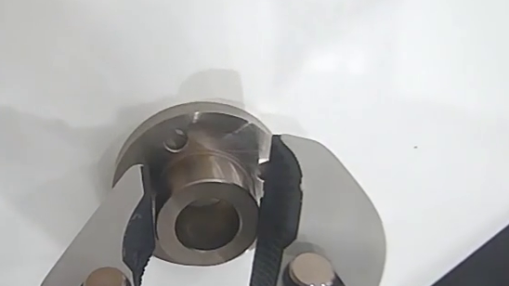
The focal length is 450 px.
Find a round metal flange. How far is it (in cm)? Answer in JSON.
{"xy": [202, 153], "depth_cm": 12.7}
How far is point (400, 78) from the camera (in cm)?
13.4
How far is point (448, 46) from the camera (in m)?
0.130
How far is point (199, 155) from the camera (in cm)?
12.6
